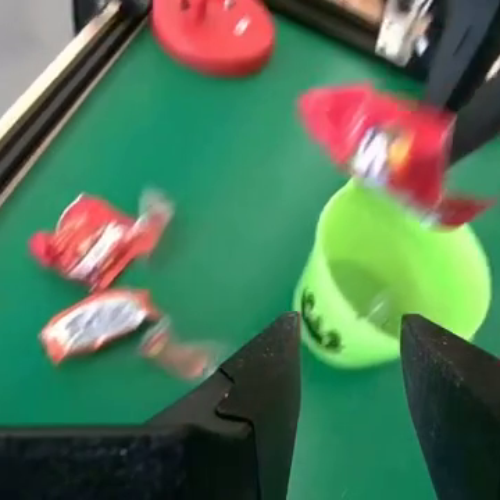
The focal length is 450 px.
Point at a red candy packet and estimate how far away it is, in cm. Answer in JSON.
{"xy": [100, 238], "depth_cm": 37.7}
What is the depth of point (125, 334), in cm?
35.3
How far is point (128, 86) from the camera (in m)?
0.474
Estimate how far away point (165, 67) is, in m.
0.504
